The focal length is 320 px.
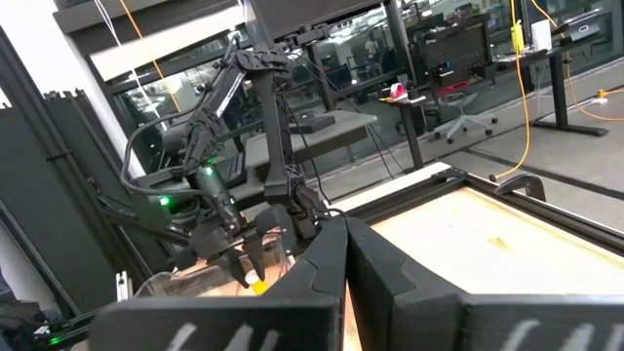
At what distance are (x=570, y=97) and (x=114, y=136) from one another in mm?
4946

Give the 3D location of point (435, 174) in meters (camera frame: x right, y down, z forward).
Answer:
(0.286, -0.002, 0.773)

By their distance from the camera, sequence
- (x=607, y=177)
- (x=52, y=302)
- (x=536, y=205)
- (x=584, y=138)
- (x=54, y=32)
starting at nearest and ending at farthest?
1. (x=536, y=205)
2. (x=607, y=177)
3. (x=52, y=302)
4. (x=584, y=138)
5. (x=54, y=32)

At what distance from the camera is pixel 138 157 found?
11.264 ft

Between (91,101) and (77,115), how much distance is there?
1.083ft

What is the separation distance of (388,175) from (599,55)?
10.606 ft

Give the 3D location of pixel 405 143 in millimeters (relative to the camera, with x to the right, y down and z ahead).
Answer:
(1048, -379, 3830)

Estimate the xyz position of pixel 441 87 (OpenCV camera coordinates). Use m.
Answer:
(0.878, -0.629, 2.255)

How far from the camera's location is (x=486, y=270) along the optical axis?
45.7 cm

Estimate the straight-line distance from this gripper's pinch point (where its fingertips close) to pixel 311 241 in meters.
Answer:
0.573

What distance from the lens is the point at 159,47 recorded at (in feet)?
10.877

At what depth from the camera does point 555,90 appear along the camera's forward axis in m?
2.798

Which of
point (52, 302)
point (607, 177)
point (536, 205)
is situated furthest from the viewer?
point (52, 302)

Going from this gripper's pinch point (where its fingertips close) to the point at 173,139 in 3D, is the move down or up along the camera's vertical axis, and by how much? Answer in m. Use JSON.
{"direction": "up", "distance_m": 0.071}

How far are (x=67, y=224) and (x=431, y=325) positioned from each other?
3.204 metres

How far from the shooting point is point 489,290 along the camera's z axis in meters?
0.421

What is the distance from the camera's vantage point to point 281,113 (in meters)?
0.646

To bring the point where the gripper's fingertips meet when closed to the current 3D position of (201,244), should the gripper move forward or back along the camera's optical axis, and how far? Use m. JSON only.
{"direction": "forward", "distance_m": 0.365}

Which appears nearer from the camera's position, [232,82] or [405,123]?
[232,82]

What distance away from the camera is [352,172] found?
3.619 m

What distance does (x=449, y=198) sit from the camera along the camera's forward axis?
683mm

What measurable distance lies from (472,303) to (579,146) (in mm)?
3249

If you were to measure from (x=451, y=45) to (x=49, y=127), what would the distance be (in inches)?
89.62

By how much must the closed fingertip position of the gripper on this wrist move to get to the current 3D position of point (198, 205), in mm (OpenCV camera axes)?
(-186, 26, 351)

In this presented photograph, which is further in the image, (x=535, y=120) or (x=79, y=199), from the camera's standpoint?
(x=535, y=120)

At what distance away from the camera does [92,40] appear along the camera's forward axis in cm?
314.7
